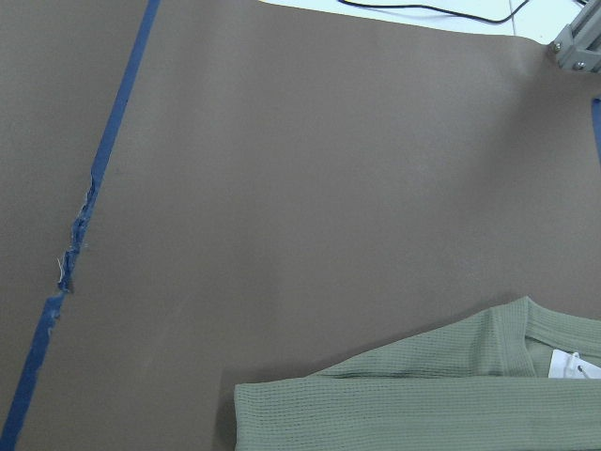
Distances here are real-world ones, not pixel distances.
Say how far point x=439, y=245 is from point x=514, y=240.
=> 5.9 centimeters.
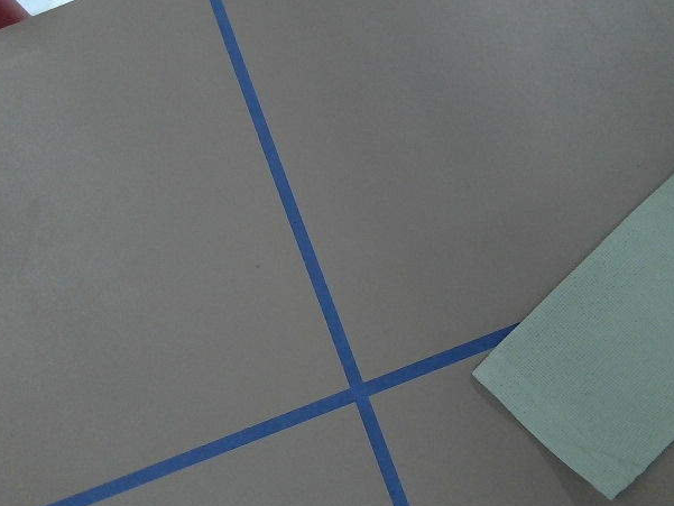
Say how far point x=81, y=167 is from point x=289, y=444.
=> 27.5 centimeters.
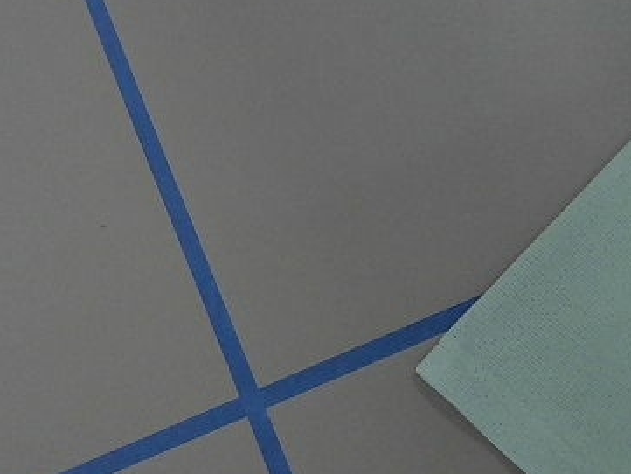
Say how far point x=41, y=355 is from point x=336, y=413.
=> 15.1 centimeters.
